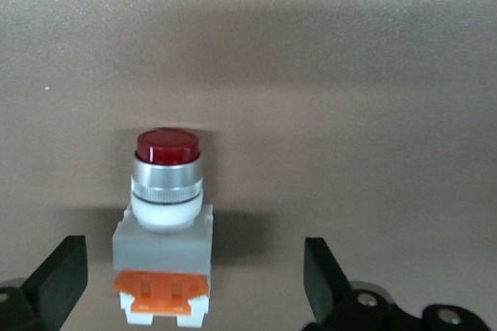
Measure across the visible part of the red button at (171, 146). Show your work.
Actual size ~ 2.2 cm
Opposite edges: (137, 146), (197, 146)
Apparent size = 197 - 137 = 60 px
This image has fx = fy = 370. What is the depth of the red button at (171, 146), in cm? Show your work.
Depth = focal length * actual size / apparent size = 370 * 2.2 / 60 = 13.6 cm
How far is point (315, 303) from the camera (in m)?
0.133
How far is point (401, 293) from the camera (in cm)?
18.0
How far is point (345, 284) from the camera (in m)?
0.116
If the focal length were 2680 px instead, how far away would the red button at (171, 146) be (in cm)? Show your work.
Depth = focal length * actual size / apparent size = 2680 * 2.2 / 60 = 98.3 cm
